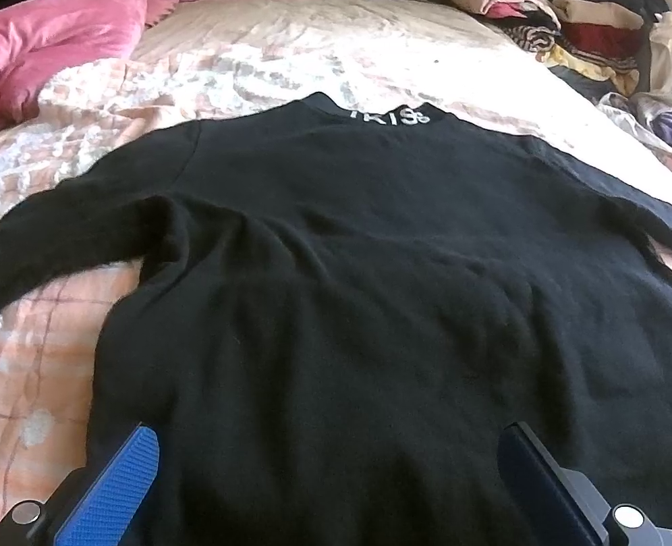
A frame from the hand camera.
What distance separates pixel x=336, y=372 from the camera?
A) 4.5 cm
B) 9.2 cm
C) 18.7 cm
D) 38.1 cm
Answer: C)
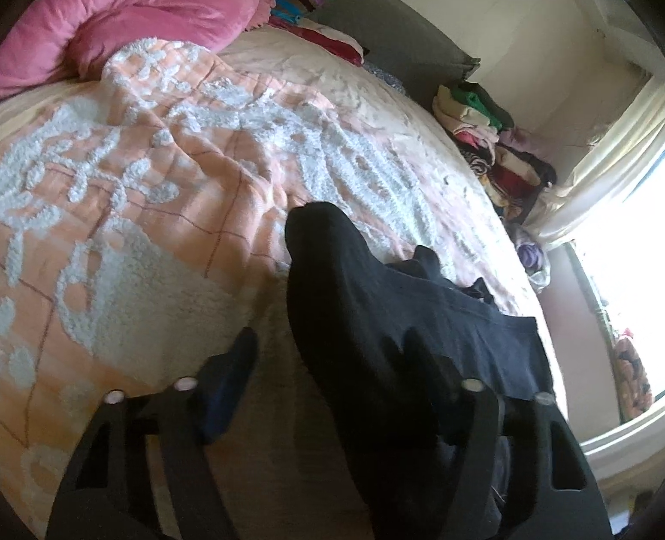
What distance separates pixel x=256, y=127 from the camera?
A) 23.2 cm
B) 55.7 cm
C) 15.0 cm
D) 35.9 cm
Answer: A)
